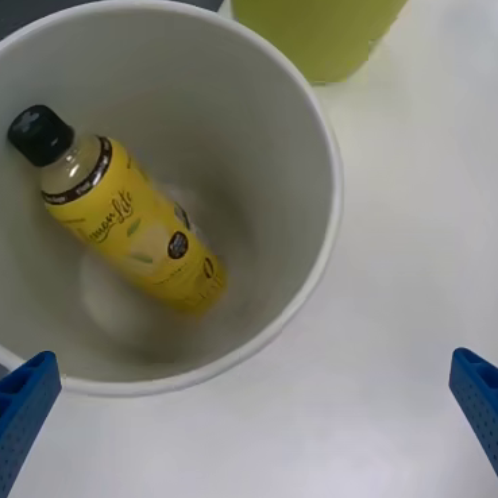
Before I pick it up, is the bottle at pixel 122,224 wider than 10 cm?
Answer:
No.
